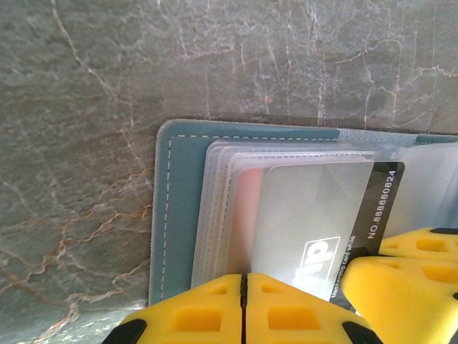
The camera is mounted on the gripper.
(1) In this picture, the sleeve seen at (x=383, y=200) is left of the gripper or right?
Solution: right
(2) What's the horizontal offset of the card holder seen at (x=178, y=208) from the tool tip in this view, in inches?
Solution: left 0.7 inches
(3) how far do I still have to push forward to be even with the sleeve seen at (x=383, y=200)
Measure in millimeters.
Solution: approx. 23 millimeters
